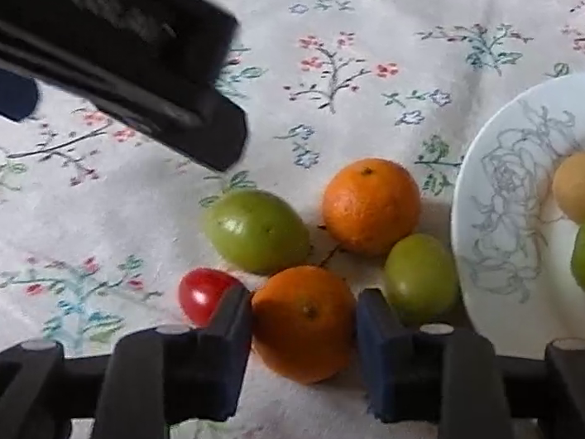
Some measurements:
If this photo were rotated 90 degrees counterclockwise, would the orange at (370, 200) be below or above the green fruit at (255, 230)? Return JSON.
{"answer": "above"}
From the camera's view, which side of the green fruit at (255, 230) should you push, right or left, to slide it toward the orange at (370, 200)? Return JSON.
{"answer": "left"}
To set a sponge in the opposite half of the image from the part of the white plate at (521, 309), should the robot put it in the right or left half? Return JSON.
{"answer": "left"}
